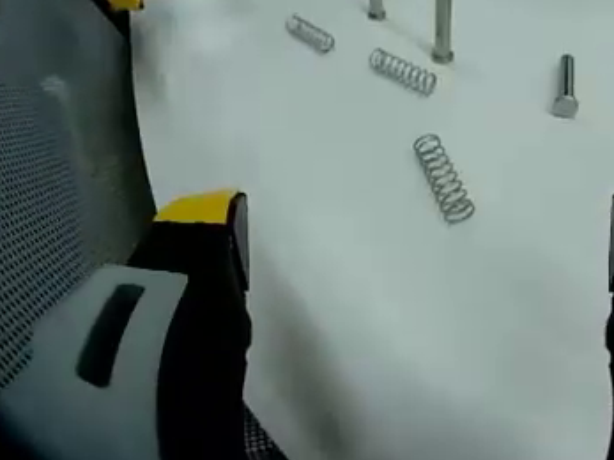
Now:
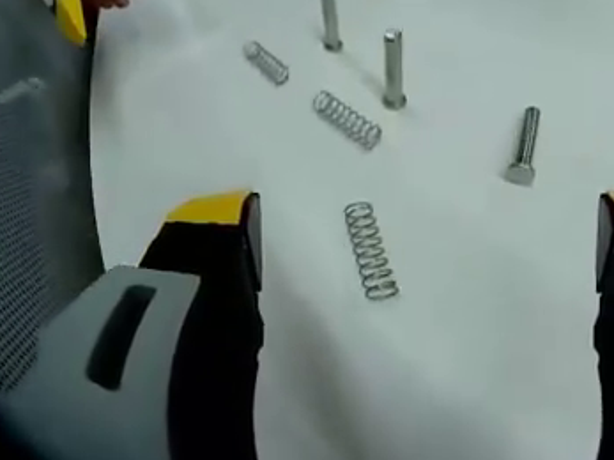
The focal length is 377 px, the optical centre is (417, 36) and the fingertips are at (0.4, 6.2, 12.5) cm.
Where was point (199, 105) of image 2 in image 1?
[250, 74]
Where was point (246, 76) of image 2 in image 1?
[291, 48]
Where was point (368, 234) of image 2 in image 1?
[441, 161]
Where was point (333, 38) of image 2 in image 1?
[377, 7]
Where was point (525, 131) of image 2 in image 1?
[566, 72]
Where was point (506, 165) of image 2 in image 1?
[552, 100]
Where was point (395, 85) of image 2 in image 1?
[444, 41]
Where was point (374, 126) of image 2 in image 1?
[429, 75]
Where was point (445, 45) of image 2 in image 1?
[480, 13]
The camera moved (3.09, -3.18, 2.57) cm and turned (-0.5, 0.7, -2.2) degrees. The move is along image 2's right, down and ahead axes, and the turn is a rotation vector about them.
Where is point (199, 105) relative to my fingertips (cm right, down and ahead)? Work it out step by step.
Match in image 1: (250, 74)
Lens distortion: too large to triangulate
Depth by eye ~ 24.9 cm
Right of the camera ~ -16.6 cm
Down from the camera ~ 5.3 cm
From the fingertips = (right, down, depth) - fingertips = (-16.6, 5.3, 24.9) - (0.4, 6.2, 12.5) = (-17.0, -0.9, 12.4) cm
If I closed now, would that point be between the fingertips? no
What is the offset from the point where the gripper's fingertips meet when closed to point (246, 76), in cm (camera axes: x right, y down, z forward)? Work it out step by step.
Match in image 1: (291, 48)
Lens distortion: too large to triangulate
Depth by eye ~ 28.0 cm
Right of the camera ~ -13.7 cm
Down from the camera ~ 3.3 cm
From the fingertips = (right, down, depth) - fingertips = (-13.7, 3.3, 28.0) - (0.4, 6.2, 12.5) = (-14.1, -2.9, 15.5) cm
If I closed now, would that point be between the fingertips? no
